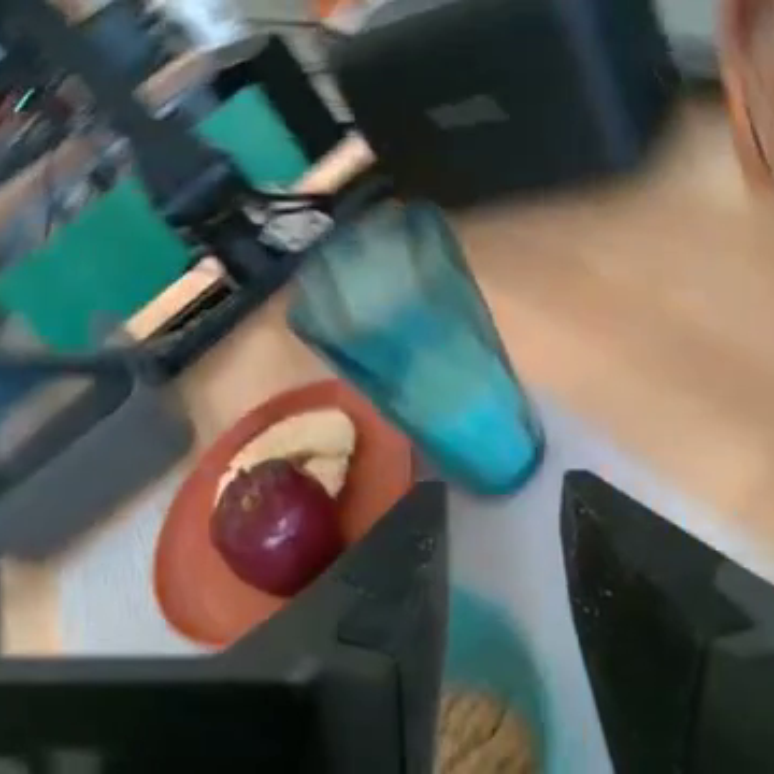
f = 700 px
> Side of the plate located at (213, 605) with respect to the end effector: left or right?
Left.
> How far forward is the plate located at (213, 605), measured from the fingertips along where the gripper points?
0.268 meters.
